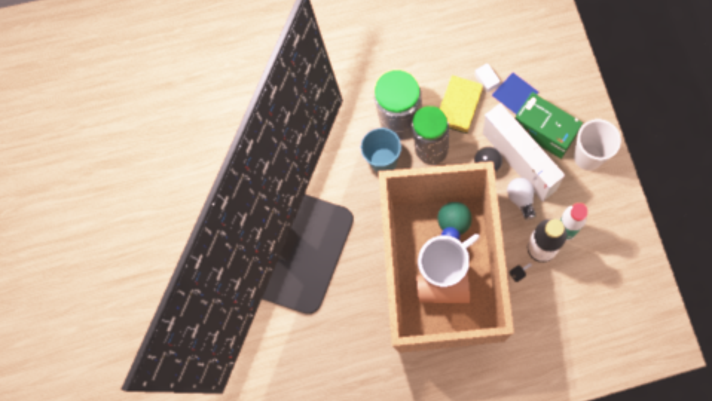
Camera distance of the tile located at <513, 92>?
53.3 inches.
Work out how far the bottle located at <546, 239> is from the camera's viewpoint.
44.4 inches.
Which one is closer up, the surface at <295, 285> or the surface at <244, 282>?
The surface at <244, 282>.
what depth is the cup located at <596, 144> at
50.6 inches.
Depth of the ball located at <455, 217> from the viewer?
48.2 inches.
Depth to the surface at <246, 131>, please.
35.8 inches.
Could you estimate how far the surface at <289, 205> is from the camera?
46.1 inches.
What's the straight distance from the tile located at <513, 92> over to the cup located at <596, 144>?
8.0 inches.
